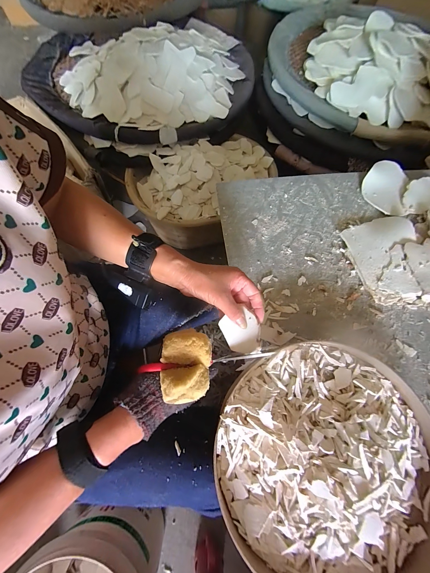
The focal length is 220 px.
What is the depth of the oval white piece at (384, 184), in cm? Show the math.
Edge pixels: (385, 160), (385, 214)
Physical size ≈ 12.4 cm
Size in the image = 214 − 160 = 54 px
Depth = focal length × physical size ÷ size in the image = 220 × 12.4 ÷ 54 = 50.5 cm
